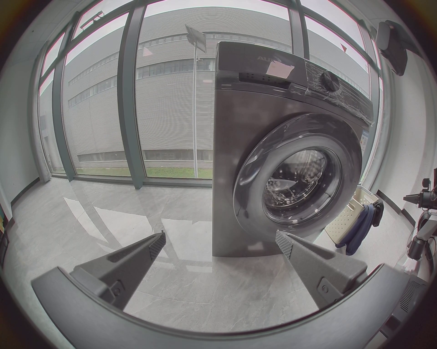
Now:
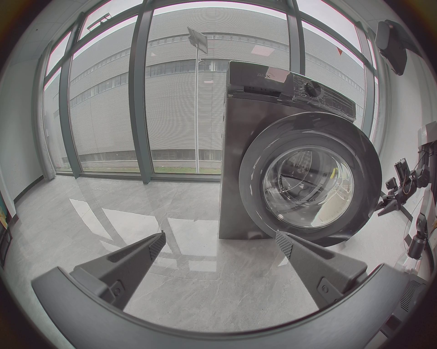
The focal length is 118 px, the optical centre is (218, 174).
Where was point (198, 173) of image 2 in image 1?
[193, 178]
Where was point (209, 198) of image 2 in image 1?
[204, 207]
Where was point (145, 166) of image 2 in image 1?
[136, 170]
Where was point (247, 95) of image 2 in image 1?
[244, 85]
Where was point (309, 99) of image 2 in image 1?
[326, 94]
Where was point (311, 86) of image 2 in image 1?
[328, 77]
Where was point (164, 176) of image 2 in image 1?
[157, 180]
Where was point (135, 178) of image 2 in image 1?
[127, 182]
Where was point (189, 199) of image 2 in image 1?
[181, 208]
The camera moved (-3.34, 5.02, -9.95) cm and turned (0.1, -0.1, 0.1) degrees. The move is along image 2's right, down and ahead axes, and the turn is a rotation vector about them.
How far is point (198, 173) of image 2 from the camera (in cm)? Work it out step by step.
Same point in image 1: (193, 178)
Lens distortion: small
Without the rotation = (193, 178) rotated by (-0.1, 0.1, -0.1) degrees = (193, 178)
Disparity in x = 193 - 198 = -5 px, too small to triangulate
Depth ≈ 130.6 cm
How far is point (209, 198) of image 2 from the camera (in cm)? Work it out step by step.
Same point in image 1: (204, 207)
Lens distortion: small
Without the rotation = (204, 207) rotated by (-0.1, 0.1, -0.1) degrees = (204, 207)
Disparity in y = 207 - 198 = 9 px, too small to triangulate
Depth ≈ 102.2 cm
